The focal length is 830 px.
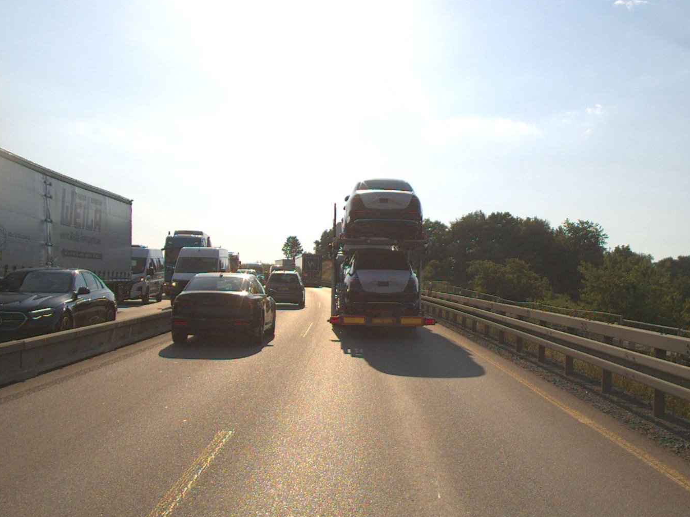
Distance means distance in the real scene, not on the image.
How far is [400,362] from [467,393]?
3725 mm

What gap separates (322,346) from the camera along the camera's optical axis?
17131 millimetres

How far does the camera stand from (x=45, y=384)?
11.1m

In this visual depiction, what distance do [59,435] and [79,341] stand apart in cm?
663

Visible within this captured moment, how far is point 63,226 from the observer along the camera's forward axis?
23.5m

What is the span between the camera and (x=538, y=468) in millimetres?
6458

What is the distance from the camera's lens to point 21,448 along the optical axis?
7.20 meters

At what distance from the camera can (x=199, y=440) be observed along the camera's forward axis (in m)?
7.61

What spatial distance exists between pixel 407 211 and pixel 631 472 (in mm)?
13186

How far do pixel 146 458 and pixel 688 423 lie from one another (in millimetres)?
5684

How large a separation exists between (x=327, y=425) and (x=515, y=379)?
476cm

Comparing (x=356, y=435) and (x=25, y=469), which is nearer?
(x=25, y=469)

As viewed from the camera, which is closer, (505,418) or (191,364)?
(505,418)

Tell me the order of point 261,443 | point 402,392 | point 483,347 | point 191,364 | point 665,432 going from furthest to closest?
point 483,347
point 191,364
point 402,392
point 665,432
point 261,443

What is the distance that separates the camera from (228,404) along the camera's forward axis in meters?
9.72

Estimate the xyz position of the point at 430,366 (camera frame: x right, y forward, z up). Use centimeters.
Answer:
(143, 1374, -172)

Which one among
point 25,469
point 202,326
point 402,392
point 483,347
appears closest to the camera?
point 25,469

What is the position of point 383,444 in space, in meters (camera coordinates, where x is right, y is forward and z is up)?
(0.35, 7.38, -1.59)

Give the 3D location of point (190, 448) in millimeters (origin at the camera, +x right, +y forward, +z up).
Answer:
(-1348, 7312, -1583)

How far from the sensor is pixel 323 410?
30.8ft

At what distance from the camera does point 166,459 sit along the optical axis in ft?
22.3

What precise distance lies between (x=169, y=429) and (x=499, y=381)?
214 inches

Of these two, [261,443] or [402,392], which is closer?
[261,443]
